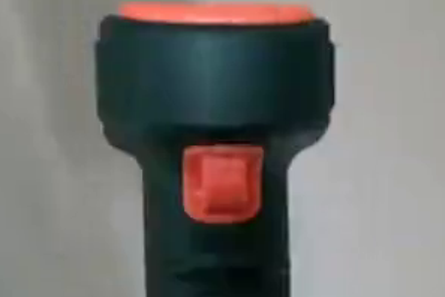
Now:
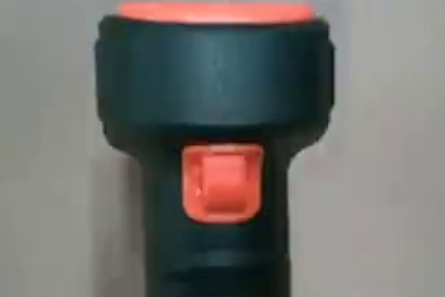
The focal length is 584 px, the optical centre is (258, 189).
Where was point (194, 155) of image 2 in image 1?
moved
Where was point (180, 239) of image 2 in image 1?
moved
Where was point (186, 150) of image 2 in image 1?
moved
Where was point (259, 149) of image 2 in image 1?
moved
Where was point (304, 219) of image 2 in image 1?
out of view
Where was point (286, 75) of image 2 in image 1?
moved
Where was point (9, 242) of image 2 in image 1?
out of view
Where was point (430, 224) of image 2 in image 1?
out of view
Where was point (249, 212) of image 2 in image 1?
moved
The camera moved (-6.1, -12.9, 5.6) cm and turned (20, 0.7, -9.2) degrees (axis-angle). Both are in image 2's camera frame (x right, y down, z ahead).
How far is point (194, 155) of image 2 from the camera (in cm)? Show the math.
In image 1: it moved, so can't triangulate
Depth ≈ 11.2 cm
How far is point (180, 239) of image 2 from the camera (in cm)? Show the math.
In image 1: it moved, so can't triangulate
Depth ≈ 11.8 cm
